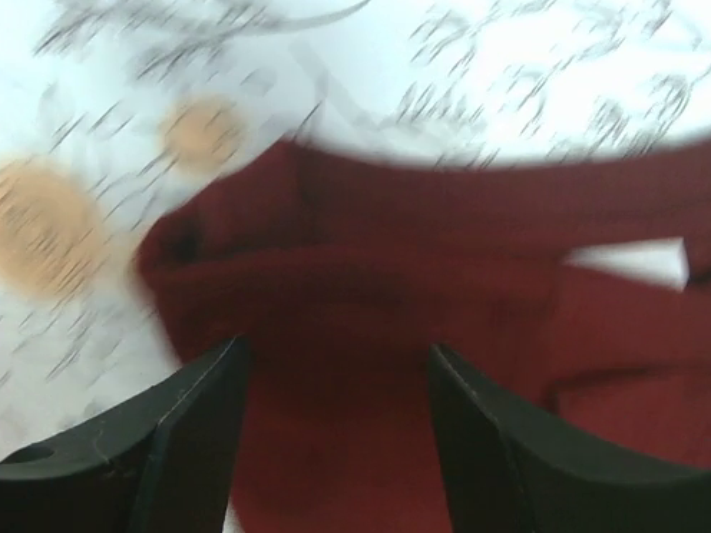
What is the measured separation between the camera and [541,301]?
0.153 m

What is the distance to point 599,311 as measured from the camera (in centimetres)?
15.3

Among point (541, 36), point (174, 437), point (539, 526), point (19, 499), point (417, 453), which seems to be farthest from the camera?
point (417, 453)

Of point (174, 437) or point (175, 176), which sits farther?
point (175, 176)

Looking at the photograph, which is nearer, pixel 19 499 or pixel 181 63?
pixel 19 499

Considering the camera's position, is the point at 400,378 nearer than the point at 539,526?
No

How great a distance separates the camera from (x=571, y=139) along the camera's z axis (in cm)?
14.5

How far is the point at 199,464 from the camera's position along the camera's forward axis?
10.2cm

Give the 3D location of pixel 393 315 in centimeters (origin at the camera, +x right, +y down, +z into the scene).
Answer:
(1.0, 1.4, 15.5)

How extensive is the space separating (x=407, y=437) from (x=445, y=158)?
8.0cm

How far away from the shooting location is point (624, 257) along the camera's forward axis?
151mm

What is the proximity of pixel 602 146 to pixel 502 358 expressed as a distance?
2.41 inches

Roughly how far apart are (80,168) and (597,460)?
0.141m

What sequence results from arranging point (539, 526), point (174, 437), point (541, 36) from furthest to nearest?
point (541, 36)
point (174, 437)
point (539, 526)

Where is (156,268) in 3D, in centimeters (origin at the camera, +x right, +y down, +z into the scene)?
(-5.5, 0.1, 15.4)

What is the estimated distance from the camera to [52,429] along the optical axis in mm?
167

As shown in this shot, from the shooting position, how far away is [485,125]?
145 millimetres

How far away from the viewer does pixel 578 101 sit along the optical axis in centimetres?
14.3

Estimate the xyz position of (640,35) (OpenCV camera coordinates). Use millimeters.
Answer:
(69, -56, 140)

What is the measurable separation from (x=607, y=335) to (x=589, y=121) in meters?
0.057

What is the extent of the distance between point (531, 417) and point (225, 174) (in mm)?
98

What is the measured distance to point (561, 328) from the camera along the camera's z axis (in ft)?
0.505

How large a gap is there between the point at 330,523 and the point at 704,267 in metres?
0.129
